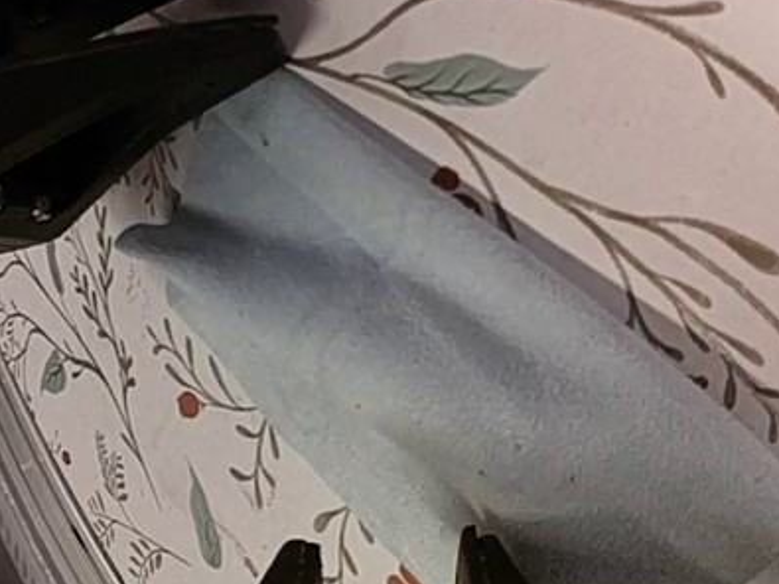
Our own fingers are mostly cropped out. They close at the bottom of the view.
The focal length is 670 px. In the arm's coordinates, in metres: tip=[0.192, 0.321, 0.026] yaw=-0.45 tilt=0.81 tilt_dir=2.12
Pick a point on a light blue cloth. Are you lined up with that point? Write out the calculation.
Light blue cloth: pixel (444, 377)
Going straight down, the gripper lands at: (458, 522)
Offset right in the image ≈ -0.002 m
Offset up in the image ≈ 0.027 m
Image right, in the arm's axes = (cos(yaw), sin(yaw)) = (cos(-0.45), sin(-0.45)) = (0.900, -0.435)
Image up, in the arm's axes = (-sin(yaw), cos(yaw)) = (0.435, 0.900)
Move = offset right * image right + offset up * image up = -0.002 * (0.900, -0.435) + 0.027 * (0.435, 0.900) = (0.010, 0.025) m
New position = tip + move = (0.192, 0.321) + (0.010, 0.025) = (0.202, 0.346) m
Length of the move = sqrt(0.010^2 + 0.025^2) = 0.027 m
Lined up (within 0.02 m)? 0.027 >= 0.02, so no
